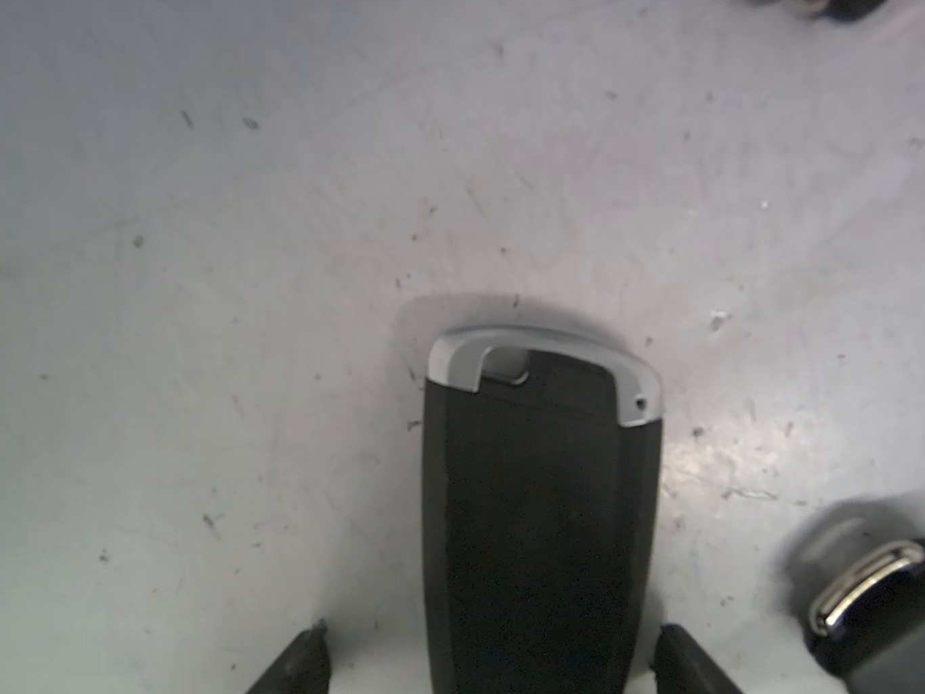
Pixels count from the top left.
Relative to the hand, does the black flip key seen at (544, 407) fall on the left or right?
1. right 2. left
1.
